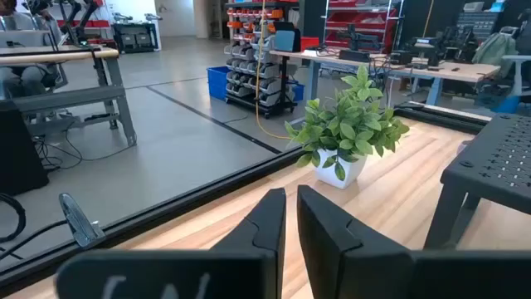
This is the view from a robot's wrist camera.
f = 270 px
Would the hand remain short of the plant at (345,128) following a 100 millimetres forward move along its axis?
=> yes
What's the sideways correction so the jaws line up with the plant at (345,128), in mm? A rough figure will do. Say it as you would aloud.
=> eighty-nine millimetres right
